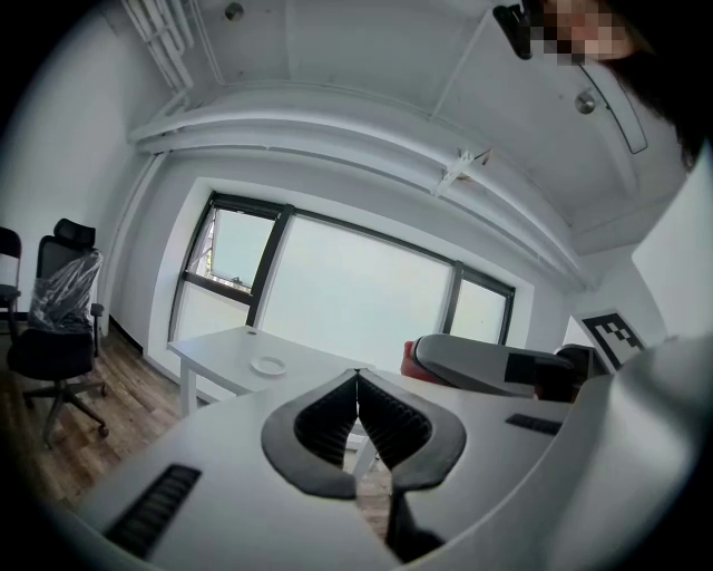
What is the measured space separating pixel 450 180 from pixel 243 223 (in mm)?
1772

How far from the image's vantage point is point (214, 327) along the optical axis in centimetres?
125.1

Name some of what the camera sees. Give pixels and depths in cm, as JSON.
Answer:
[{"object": "plate", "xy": [267, 365], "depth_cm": 59.8}]

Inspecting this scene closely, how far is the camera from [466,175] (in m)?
0.86

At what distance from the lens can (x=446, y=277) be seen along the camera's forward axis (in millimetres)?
1510

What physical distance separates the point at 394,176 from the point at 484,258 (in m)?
0.98

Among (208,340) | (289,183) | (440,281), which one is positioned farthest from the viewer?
(440,281)

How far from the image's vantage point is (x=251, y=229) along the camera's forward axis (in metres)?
1.43

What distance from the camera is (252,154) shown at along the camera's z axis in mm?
1010

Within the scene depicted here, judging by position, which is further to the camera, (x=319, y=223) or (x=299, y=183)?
(x=319, y=223)

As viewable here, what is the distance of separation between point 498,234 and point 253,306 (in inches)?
84.54

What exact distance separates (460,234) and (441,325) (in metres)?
0.81

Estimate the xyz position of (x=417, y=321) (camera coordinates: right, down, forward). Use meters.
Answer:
(0.545, 0.323, 1.442)

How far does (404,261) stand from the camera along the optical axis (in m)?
1.48

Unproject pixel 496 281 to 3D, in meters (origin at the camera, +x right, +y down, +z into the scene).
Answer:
(1.518, -0.045, 1.519)

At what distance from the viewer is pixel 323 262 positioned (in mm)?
1402

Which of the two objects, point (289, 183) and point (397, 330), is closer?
point (289, 183)

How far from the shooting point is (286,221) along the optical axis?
51.86 inches
